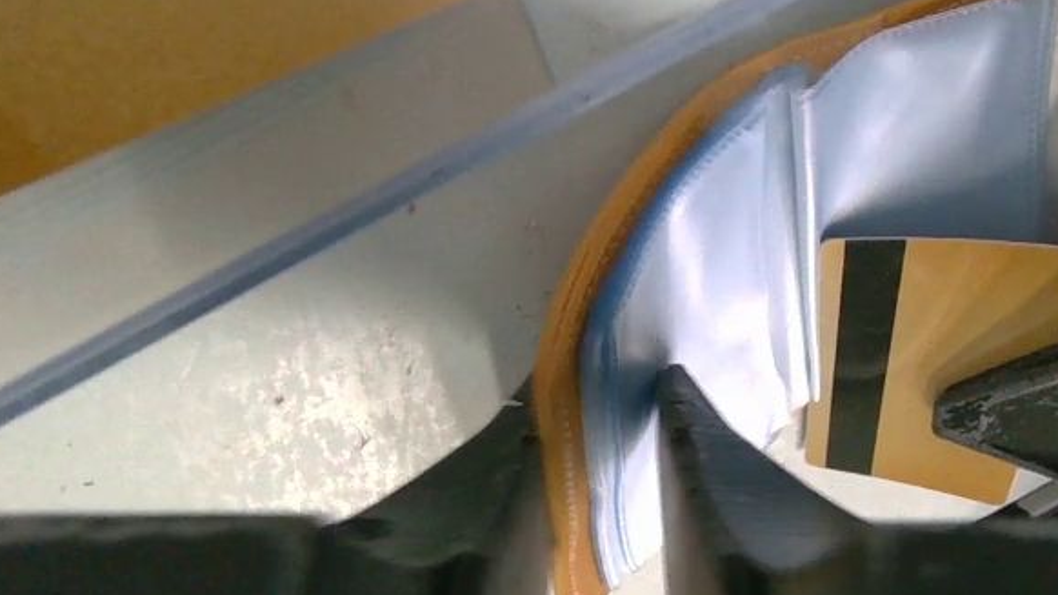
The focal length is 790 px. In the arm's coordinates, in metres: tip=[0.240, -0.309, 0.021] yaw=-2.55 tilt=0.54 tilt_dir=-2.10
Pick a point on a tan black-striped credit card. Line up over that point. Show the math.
Tan black-striped credit card: at (933, 375)
Where the gripper would land: (609, 385)
Error right in the image ≈ 0.081 m
Error up in the image ≈ -0.024 m
Image right, in the arm's axes = (cos(yaw), sin(yaw)) = (cos(-2.55), sin(-2.55)) = (-0.830, -0.558)
Image up, in the arm's axes = (-sin(yaw), cos(yaw)) = (0.558, -0.830)
Move = error right × image right + error up × image up = 0.081 × (-0.830, -0.558) + (-0.024) × (0.558, -0.830) = (-0.081, -0.025) m
New position = tip + move = (0.240, -0.309) + (-0.081, -0.025) = (0.159, -0.334) m
Length of the move = √((-0.081)² + (-0.025)²) = 0.085 m
Lined up before the move (within 0.02 m)? 0.085 ≥ 0.02, so no
